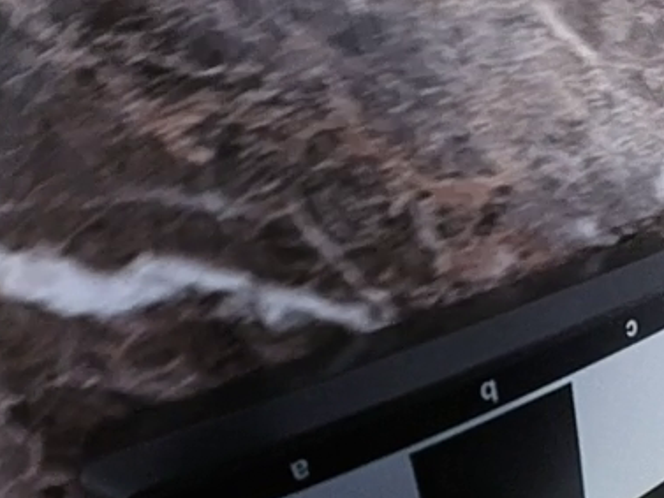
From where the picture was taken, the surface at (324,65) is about 3.9 inches away.
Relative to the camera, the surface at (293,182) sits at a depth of 3.8 inches.
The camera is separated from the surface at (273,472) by 3.2 inches.
